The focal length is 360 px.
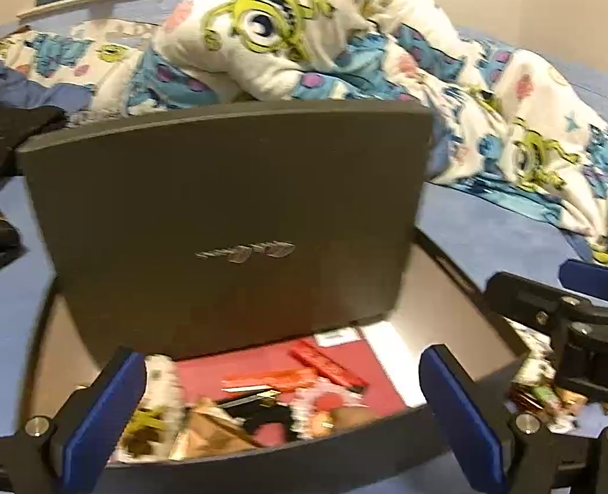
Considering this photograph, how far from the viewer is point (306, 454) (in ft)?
0.495

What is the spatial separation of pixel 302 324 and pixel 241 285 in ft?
0.268

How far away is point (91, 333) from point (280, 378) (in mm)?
168

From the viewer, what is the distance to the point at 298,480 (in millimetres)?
173

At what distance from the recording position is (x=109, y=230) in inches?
8.57

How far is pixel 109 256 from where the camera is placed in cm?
22.8

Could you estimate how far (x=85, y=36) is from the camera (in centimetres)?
98.0

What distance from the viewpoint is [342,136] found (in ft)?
0.793

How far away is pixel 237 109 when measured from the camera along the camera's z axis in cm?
22.1

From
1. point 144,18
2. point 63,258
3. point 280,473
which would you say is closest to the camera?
point 280,473

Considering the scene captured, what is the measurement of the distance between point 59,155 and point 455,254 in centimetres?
50.6

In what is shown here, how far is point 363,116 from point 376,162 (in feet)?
0.125

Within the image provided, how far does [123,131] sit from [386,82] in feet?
2.055

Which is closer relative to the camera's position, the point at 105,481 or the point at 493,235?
the point at 105,481

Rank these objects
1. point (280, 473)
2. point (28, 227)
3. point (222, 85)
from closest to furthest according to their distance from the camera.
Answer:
point (280, 473) < point (28, 227) < point (222, 85)

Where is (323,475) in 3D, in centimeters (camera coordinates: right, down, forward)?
(1.3, 13.2, 17.7)

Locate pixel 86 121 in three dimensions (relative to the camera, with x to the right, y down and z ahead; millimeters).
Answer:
(-689, -404, 936)

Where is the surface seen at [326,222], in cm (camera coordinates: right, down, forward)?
(1.8, -1.9, 27.6)

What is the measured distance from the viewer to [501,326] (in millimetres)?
222

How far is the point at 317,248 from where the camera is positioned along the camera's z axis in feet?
0.938

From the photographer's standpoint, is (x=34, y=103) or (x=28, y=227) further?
(x=34, y=103)

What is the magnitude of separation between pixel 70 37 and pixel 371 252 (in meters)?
1.393

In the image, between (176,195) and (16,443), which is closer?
(16,443)
